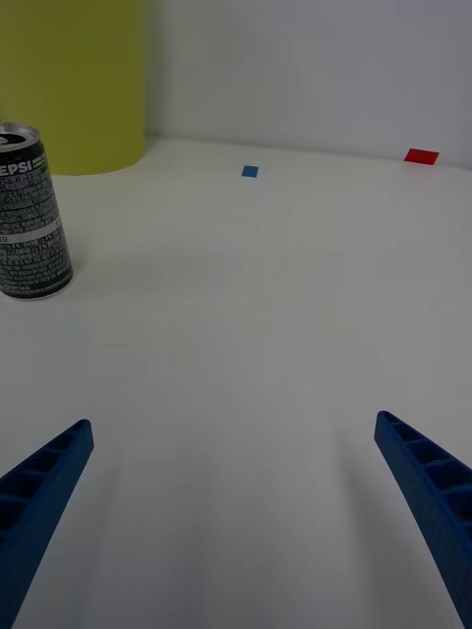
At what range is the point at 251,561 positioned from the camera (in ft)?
0.500

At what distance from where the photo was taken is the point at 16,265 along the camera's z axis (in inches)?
9.79

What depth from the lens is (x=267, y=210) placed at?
0.406 metres

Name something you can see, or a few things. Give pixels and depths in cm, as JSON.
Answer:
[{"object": "can", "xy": [32, 213], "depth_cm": 23.4}, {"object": "green bin", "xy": [73, 85], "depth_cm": 38.3}]

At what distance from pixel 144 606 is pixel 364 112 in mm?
601

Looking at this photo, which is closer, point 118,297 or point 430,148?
point 118,297

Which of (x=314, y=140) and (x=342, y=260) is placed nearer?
(x=342, y=260)

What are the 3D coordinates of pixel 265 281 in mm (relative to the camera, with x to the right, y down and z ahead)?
(27, -28, 306)

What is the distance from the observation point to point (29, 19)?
33.8 centimetres

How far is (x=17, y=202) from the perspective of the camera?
0.225 metres

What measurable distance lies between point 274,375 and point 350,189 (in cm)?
33.1

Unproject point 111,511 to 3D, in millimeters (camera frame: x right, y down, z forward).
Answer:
(-52, 83, 164)

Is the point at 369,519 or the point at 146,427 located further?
the point at 146,427

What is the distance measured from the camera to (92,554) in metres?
0.151

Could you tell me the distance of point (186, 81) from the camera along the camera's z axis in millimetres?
526

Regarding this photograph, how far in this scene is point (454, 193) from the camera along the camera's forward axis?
48.8 cm

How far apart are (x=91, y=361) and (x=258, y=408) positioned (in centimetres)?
10.2

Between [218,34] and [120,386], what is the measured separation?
1.601 feet
